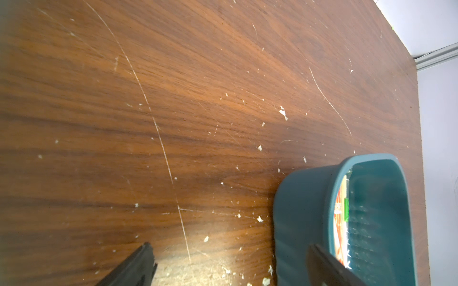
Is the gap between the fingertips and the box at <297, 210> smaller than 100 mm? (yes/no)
Yes.
